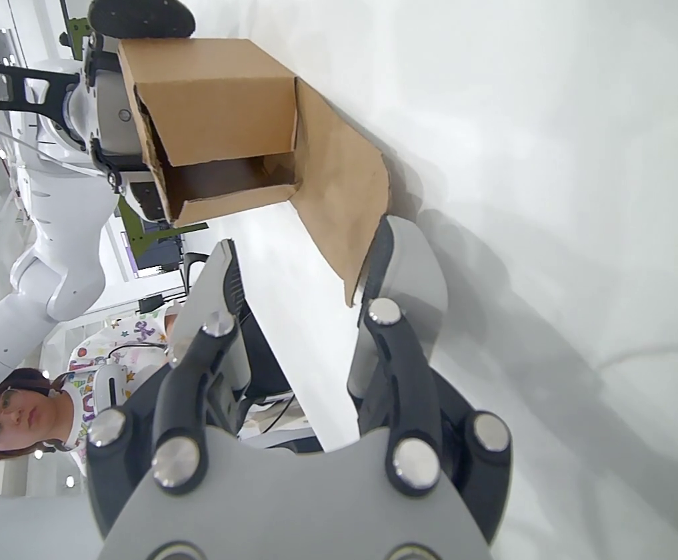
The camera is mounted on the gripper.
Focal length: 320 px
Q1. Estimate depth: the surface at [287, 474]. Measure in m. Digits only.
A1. 0.060

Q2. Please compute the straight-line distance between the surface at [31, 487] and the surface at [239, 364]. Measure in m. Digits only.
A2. 5.375

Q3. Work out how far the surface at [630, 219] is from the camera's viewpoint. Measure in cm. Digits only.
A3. 7.5

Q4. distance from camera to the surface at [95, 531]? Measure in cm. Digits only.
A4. 35.0

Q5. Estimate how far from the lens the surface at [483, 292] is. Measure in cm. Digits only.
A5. 12.0

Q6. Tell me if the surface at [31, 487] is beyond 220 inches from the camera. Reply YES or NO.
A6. NO

